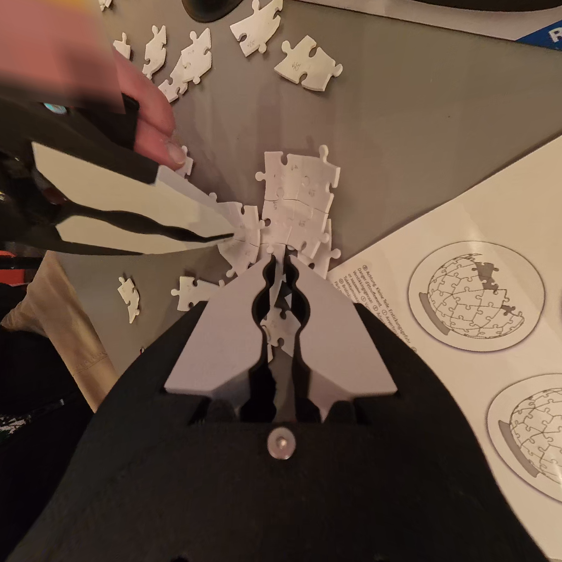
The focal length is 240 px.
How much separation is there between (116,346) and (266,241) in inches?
8.37

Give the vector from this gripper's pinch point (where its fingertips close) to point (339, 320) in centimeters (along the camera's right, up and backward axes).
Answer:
(2.1, -2.9, 6.6)

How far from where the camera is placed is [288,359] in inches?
6.17

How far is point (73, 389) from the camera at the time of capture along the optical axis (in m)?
0.290

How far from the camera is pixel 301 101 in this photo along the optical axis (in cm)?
14.8

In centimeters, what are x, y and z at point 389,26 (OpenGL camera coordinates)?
(5.7, 13.3, -12.3)

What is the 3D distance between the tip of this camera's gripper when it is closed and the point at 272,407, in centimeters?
10.3

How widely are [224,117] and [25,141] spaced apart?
125 mm

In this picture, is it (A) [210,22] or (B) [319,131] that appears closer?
(B) [319,131]

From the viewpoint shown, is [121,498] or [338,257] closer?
[121,498]

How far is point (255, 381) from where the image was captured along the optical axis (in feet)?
0.233

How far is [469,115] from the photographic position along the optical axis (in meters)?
0.109

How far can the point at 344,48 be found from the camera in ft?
0.440

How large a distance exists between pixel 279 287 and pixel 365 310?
74 mm

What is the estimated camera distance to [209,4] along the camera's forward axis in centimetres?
17.1

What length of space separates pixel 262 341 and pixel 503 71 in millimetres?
154

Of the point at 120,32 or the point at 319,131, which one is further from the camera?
the point at 120,32

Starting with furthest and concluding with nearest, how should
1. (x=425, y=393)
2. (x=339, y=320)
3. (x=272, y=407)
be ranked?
(x=272, y=407) > (x=339, y=320) > (x=425, y=393)

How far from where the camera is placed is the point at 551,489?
0.098 metres

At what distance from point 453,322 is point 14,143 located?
19.6 cm

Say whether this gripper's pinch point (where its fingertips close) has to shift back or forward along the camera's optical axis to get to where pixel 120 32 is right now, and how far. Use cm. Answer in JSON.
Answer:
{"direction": "forward", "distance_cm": 7.9}

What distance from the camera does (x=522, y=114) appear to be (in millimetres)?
101

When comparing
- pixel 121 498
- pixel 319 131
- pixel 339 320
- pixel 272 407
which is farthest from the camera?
pixel 272 407

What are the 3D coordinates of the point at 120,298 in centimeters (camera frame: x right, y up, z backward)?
(-16.8, -1.8, -24.6)

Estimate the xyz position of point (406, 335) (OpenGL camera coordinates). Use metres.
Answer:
(0.066, -0.029, -0.123)

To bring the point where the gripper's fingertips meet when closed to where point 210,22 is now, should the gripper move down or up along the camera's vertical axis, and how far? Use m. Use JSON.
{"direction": "up", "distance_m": 0.181}

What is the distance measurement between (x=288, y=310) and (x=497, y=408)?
0.367ft
